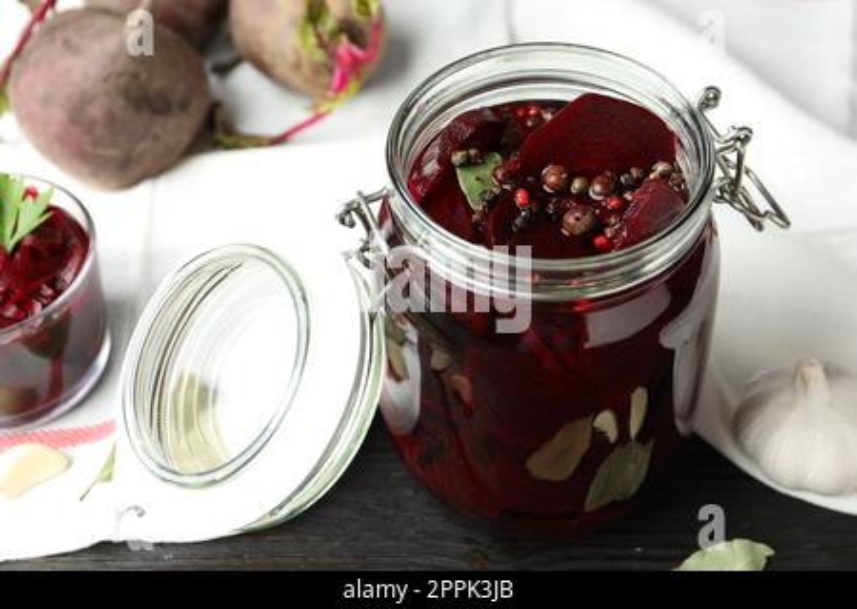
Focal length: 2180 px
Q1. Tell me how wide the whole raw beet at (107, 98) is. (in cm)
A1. around 7.3 cm

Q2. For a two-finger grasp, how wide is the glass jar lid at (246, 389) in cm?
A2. around 10.6 cm

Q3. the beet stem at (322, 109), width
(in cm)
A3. around 0.5 cm

